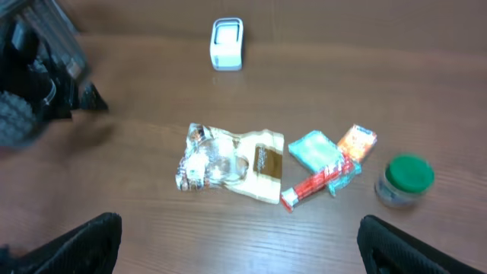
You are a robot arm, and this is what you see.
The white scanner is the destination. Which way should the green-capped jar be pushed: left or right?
left
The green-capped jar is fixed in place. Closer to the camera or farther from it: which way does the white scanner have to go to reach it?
closer
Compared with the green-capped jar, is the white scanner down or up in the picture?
up
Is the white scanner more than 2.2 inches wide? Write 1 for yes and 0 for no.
1
